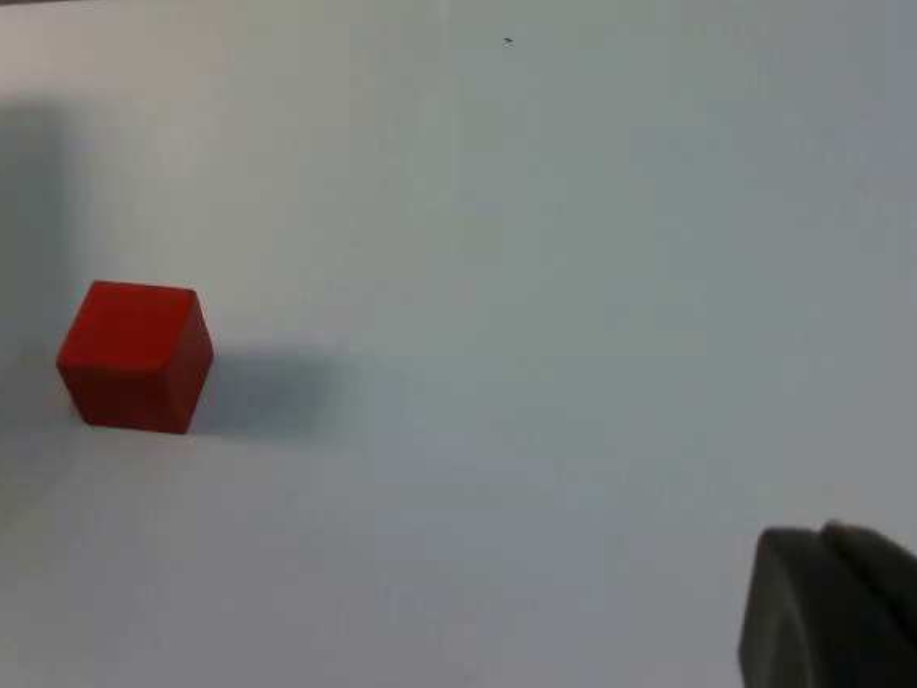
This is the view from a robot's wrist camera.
Query: How wide is the red cube where the fingers would close on it?
A. 0.8 cm
B. 1.6 cm
C. 7.2 cm
D. 3.4 cm
Result: C
